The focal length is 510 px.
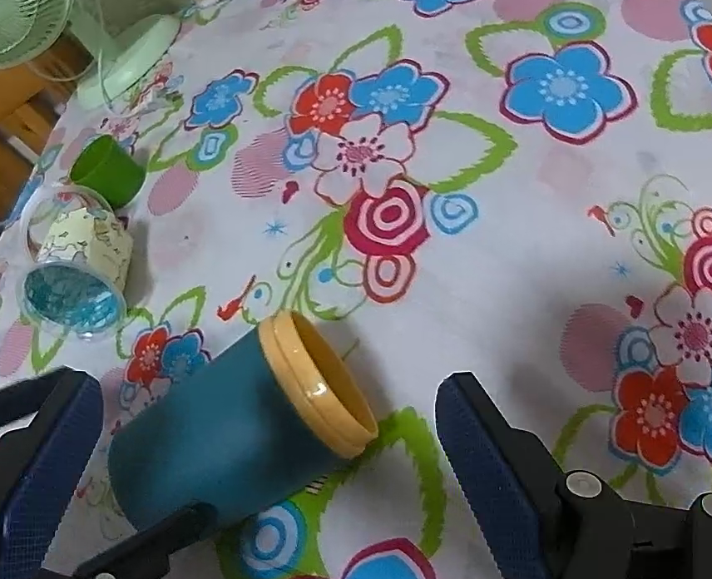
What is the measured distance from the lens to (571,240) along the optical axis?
21.9cm

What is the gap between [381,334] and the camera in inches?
9.36

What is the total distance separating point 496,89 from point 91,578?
0.313 m

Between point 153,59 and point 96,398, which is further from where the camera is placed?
point 153,59

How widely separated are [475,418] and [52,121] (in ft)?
2.960

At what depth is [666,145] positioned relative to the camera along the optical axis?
0.217 metres

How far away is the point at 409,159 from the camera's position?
0.934ft

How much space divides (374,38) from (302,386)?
0.298 m

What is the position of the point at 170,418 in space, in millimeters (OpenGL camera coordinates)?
(-71, -52, -188)

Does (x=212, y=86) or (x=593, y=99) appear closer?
(x=593, y=99)

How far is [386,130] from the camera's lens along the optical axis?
1.000 ft

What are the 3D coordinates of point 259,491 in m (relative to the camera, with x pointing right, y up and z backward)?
(-0.034, -0.078, -0.183)

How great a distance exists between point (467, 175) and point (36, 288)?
282 mm

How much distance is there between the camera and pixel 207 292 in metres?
0.299

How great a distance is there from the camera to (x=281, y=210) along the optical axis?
12.11 inches

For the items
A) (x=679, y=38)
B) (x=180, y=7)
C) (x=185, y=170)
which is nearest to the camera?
(x=679, y=38)

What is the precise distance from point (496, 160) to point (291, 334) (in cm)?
14.9

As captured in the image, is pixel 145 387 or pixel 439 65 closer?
pixel 145 387

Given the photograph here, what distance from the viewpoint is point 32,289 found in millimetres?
291

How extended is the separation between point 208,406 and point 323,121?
0.224 m

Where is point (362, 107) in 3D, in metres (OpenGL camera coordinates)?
(0.006, 0.119, -0.324)

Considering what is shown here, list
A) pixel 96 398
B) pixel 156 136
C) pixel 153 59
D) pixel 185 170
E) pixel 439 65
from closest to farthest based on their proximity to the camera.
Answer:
pixel 96 398 < pixel 439 65 < pixel 185 170 < pixel 156 136 < pixel 153 59

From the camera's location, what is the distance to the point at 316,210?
0.962 feet
